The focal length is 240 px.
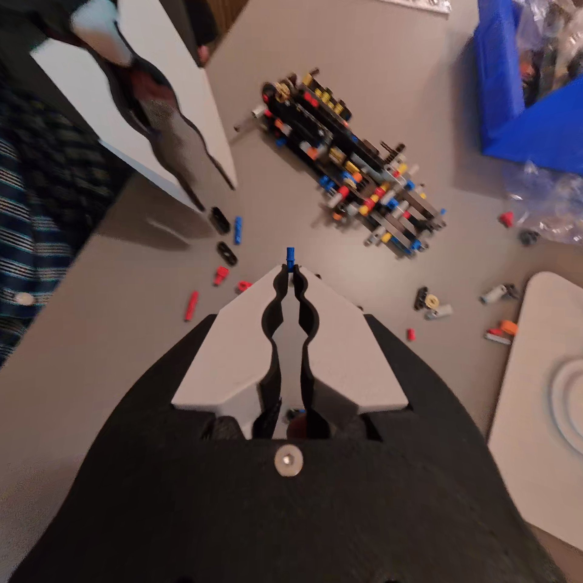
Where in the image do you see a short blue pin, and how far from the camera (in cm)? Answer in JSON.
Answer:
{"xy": [290, 257], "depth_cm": 15.1}

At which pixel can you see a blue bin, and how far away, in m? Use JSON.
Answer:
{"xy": [536, 110], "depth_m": 0.215}

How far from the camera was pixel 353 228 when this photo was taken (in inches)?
9.32

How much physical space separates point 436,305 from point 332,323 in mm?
184

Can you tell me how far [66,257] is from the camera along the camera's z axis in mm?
208

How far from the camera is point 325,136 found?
0.216 m

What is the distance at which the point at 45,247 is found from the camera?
0.198m

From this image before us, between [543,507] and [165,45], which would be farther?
[543,507]

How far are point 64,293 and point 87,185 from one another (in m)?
0.126

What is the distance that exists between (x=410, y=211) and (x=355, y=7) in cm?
27.5

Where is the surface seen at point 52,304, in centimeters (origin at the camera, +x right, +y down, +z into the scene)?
(-18.1, 1.0, 18.6)

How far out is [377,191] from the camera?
0.217 metres

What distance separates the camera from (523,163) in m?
0.282

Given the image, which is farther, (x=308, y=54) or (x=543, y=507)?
(x=308, y=54)

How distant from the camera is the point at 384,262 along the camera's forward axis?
234 mm

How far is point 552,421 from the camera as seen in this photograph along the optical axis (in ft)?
0.723

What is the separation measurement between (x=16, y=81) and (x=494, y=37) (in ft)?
1.539

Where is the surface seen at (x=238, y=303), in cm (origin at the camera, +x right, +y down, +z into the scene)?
(-2.2, 0.5, 10.0)

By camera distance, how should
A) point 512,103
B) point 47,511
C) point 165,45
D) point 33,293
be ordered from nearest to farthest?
1. point 165,45
2. point 47,511
3. point 33,293
4. point 512,103
